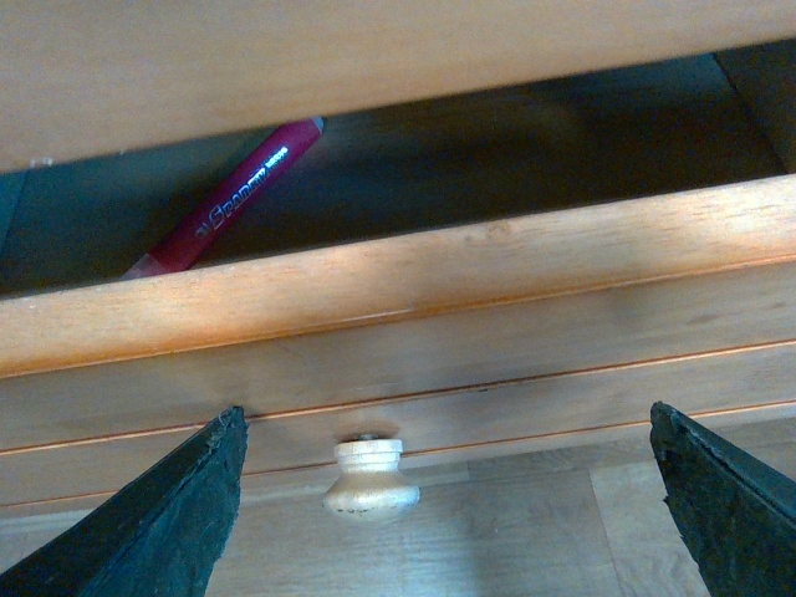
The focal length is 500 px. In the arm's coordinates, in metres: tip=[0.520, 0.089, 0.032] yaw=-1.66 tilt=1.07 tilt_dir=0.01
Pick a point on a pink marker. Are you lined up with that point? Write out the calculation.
Pink marker: at (230, 200)
Spot straight below the gripper: (437, 415)
Gap right in the picture ≈ -0.091 m
Gap up in the picture ≈ 0.113 m
Picture right, in the arm's axes = (cos(yaw), sin(yaw)) = (cos(-1.66), sin(-1.66)) = (-0.089, -0.996)
Picture up, in the arm's axes = (-sin(yaw), cos(yaw)) = (0.996, -0.089)
Move = gap right × picture right + gap up × picture up = -0.091 × (-0.089, -0.996) + 0.113 × (0.996, -0.089) = (0.121, 0.081) m
New position = tip + move = (0.520, 0.089) + (0.121, 0.081) = (0.641, 0.170) m
Length of the move = √(0.121² + 0.081²) = 0.146 m
Lined up (within 0.02 m)? 0.146 ≥ 0.02, so no
